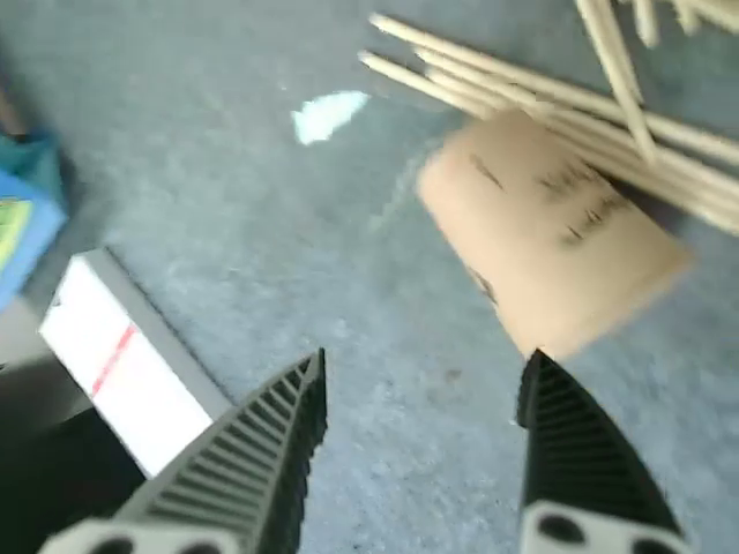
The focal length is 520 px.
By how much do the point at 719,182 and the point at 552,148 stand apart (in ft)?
0.218

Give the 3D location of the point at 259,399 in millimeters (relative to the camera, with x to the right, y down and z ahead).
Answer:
(-22, 25, 108)

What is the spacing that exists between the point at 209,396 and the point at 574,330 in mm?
279

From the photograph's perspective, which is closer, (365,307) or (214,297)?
(365,307)

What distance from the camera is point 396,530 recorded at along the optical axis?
33.3 cm

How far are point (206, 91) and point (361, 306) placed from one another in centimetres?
16.0

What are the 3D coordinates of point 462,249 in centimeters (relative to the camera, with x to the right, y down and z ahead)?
(3.7, -1.1, 20.3)

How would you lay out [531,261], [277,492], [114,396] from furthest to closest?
1. [114,396]
2. [531,261]
3. [277,492]

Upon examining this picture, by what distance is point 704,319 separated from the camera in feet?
0.710

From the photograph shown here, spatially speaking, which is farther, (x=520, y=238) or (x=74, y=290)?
(x=74, y=290)

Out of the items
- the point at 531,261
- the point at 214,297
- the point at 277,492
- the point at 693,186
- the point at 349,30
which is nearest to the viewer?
the point at 277,492

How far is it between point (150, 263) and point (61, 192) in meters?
0.105

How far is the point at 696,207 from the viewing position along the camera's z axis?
202 mm

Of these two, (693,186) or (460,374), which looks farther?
(460,374)

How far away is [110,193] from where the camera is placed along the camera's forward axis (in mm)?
382

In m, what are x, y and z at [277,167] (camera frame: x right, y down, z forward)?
(-0.052, -0.064, 0.302)

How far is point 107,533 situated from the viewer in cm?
7.2

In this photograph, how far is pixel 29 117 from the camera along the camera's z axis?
1.342 ft

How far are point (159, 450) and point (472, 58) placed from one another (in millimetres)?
348

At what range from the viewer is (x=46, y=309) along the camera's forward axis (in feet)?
1.535

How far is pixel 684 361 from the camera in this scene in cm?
22.5

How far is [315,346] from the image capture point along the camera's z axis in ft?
1.062

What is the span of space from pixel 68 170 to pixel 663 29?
1.302 ft
